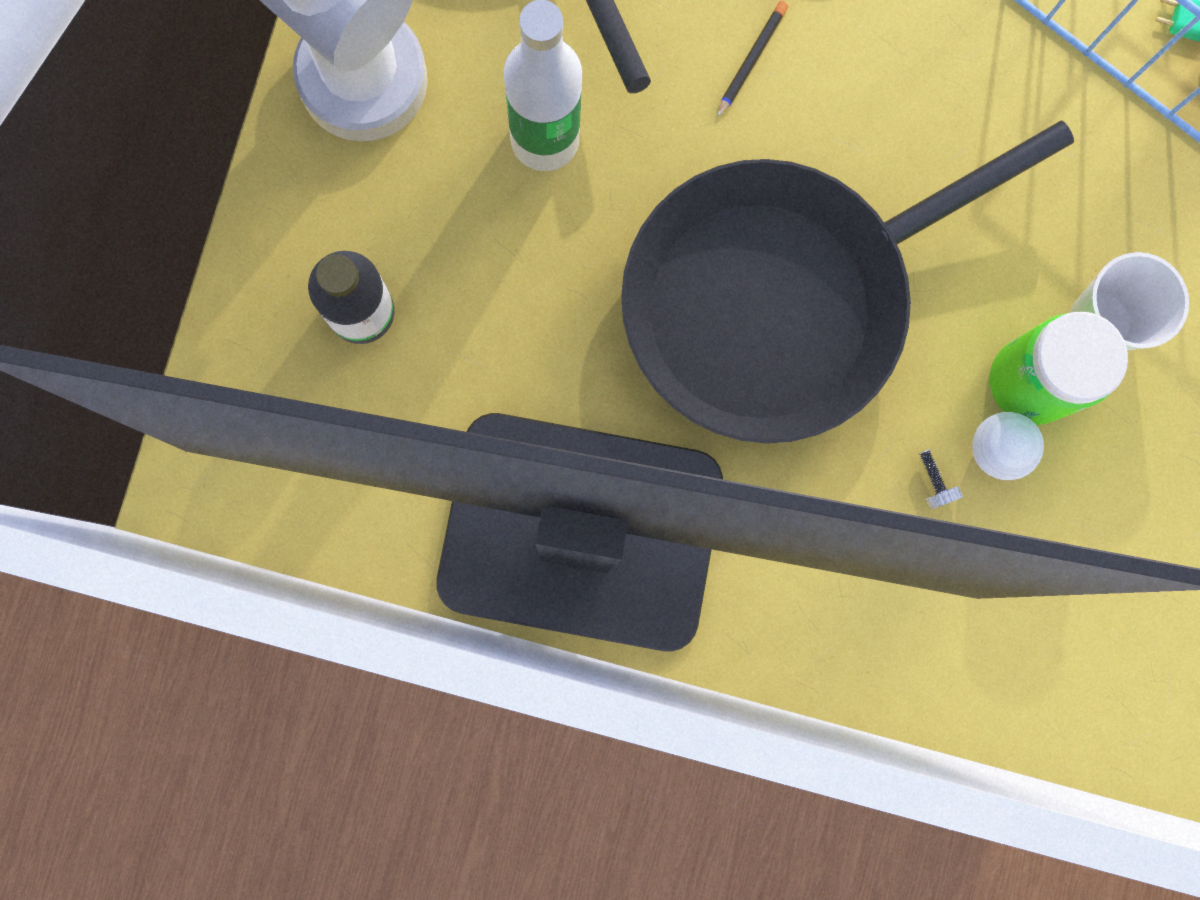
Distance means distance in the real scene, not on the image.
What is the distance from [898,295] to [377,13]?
474mm

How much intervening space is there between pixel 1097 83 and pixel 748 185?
1.090 ft

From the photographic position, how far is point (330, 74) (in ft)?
3.529

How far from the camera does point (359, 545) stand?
3.648ft

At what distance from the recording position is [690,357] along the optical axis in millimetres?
1136

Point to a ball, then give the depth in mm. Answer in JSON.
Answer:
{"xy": [1008, 446], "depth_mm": 1082}

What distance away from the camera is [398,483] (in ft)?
2.971

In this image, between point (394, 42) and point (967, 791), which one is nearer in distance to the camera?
point (967, 791)

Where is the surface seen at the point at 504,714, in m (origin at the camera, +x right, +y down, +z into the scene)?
(-0.132, 0.366, 1.848)

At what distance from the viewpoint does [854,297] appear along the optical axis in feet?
3.761

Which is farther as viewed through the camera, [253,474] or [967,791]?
[253,474]

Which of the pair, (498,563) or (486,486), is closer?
(486,486)

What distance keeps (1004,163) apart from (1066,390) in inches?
8.11

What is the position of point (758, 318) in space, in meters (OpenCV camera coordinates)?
(0.135, -0.112, 1.142)

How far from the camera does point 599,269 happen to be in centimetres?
114.7

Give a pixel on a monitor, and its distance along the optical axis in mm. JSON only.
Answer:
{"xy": [586, 509], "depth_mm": 833}

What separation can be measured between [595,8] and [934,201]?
0.325 meters

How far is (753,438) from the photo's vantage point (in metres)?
1.087

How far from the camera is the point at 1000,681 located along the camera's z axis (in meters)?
1.114
